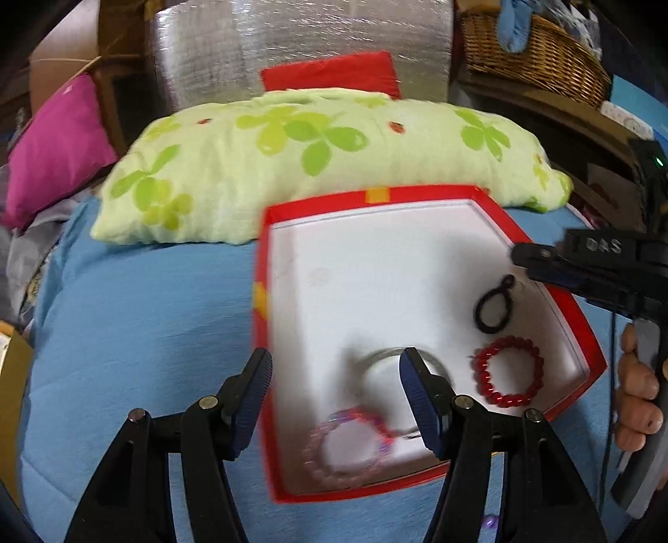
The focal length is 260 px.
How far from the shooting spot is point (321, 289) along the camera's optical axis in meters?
0.22

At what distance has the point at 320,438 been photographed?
0.14 metres

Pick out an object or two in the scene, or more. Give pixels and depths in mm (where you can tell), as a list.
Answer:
- green-flowered pillow [317, 162]: 251 mm
- magenta cushion [58, 154]

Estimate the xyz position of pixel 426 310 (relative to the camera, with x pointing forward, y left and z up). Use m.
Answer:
(0.195, -0.074, -0.019)

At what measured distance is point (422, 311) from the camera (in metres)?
0.19

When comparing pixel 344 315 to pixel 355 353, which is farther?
pixel 344 315

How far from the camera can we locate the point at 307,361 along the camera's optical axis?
174mm

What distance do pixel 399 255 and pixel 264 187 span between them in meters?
0.15

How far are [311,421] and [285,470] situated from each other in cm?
3.7

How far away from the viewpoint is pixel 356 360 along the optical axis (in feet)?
0.56

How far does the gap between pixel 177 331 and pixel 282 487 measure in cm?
16.0

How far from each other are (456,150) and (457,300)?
0.19m

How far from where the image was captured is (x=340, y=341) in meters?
0.18

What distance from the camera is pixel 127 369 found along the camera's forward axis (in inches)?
6.60

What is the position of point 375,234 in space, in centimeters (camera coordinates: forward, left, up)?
(25.9, -4.4, 5.4)

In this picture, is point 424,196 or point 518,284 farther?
point 424,196

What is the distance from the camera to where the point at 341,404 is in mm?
152

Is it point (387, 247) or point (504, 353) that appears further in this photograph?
point (387, 247)
